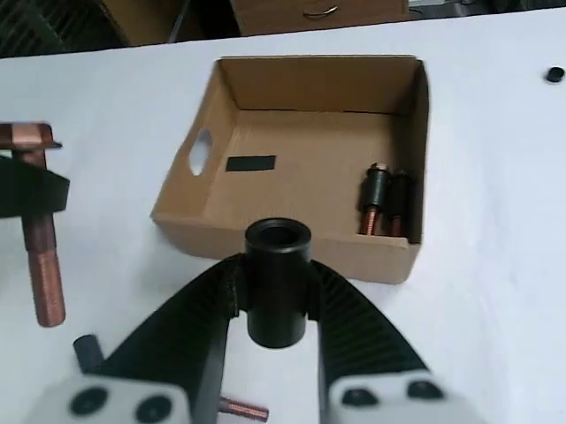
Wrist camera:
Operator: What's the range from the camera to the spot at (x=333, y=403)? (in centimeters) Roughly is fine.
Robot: ~7 cm
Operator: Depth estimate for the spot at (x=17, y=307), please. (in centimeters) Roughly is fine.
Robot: ~34 cm
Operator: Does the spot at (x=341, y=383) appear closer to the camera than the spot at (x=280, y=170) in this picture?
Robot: yes
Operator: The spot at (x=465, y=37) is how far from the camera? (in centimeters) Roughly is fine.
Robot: ~42 cm
